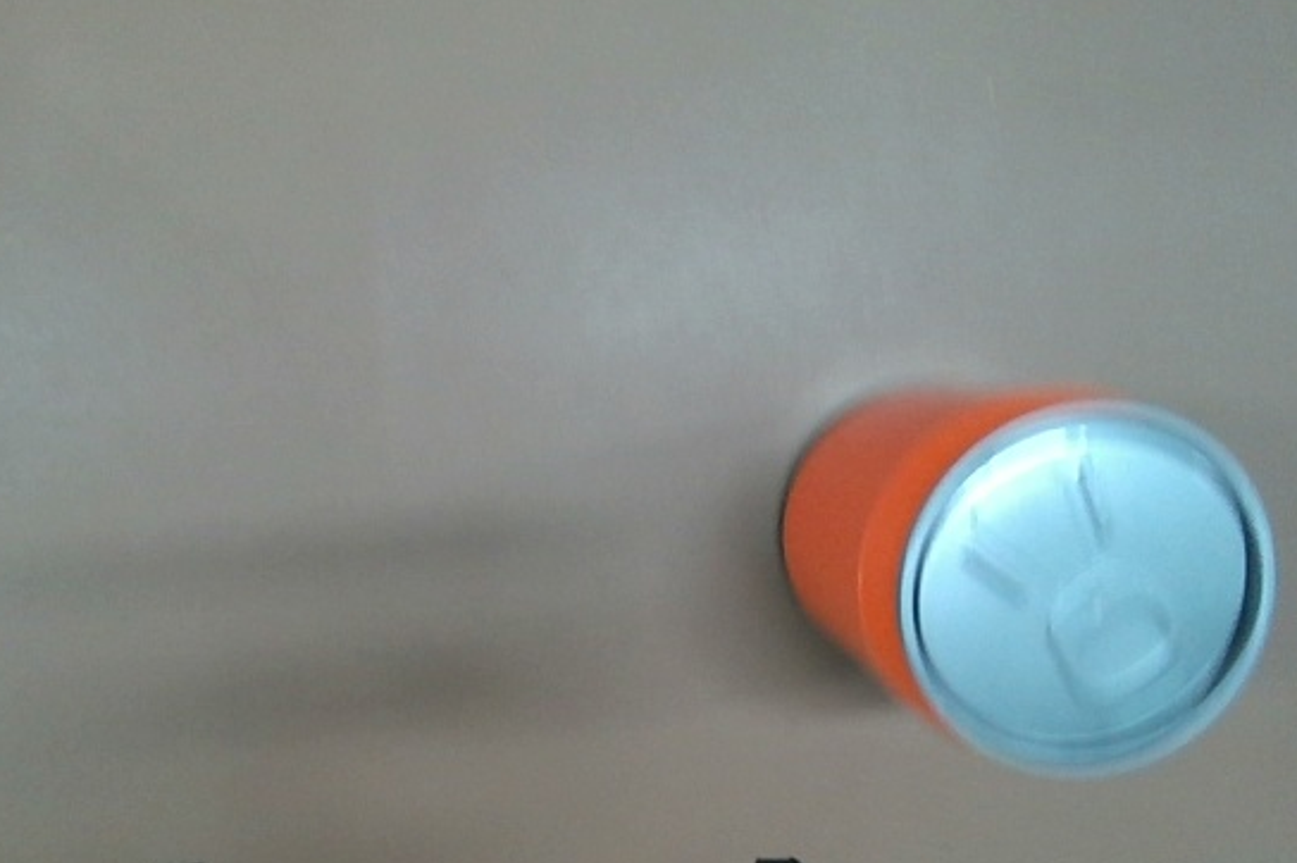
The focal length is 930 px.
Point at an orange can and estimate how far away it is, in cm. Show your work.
Pixel: (1040, 559)
Opposite edges: (1028, 389), (1028, 766)
Size in pixels = 766 - 389 = 377 px
True size ≈ 17.5 cm
Distance = focal length × true size / size in pixels = 930 × 17.5 / 377 = 43.2 cm
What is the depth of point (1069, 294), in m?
0.58
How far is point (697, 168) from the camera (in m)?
0.58
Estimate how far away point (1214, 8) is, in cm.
55.5
